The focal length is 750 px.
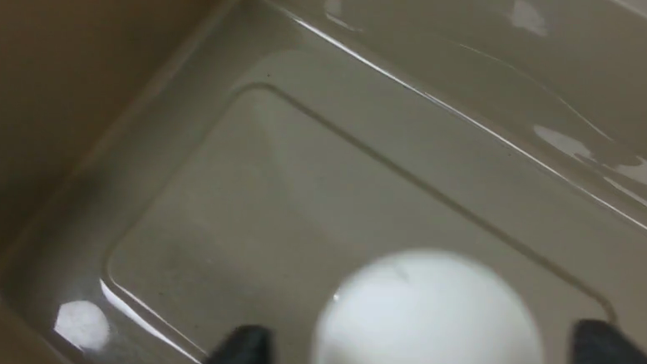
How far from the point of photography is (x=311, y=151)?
298 millimetres

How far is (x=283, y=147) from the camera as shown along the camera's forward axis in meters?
0.301

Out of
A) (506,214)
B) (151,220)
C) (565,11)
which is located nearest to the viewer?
(565,11)

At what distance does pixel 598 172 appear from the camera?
0.269 meters

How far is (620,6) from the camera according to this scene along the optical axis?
19.6 cm

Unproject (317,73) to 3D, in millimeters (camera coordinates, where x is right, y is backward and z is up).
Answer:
(-2, -309, 44)

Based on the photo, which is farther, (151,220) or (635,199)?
(151,220)

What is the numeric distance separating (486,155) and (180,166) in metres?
0.121

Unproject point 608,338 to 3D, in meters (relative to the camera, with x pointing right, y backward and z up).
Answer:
(0.040, -0.103, -0.022)

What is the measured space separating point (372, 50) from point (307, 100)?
3.4 cm

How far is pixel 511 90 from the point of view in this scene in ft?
0.871

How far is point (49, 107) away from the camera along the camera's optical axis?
0.292 meters

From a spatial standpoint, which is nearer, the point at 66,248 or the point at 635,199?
the point at 635,199

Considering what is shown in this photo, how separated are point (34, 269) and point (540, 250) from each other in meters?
0.192

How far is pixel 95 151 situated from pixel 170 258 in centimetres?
5.7

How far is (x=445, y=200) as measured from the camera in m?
0.281

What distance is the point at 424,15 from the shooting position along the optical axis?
265 mm

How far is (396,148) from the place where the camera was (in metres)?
0.292

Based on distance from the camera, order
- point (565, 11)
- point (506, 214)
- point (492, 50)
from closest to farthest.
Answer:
point (565, 11)
point (492, 50)
point (506, 214)

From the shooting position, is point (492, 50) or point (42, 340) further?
point (42, 340)

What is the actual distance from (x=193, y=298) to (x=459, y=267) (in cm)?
10.0

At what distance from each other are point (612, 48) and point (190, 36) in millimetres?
178

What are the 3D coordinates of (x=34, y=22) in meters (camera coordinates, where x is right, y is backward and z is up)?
(-0.098, -0.270, 0.055)
